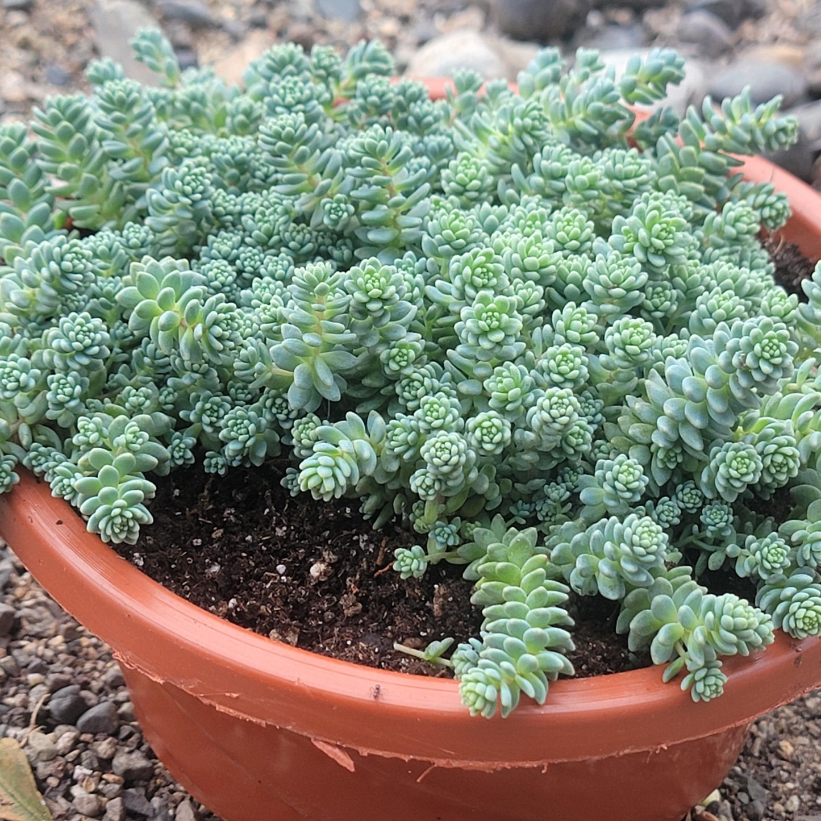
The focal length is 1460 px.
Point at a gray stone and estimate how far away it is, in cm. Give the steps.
Position in the image: (457, 55)
Opposite edges: (411, 58), (498, 54)
Apparent span = √((498 − 411)² + (58 − 54)²) = 87 px
True span ≈ 4.5 cm
Distance from the camera = focal length × true span / apparent span = 1460 × 4.5 / 87 = 75.5 cm
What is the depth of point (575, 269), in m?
0.440
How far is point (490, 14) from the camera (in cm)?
81.9
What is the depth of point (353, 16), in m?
0.819
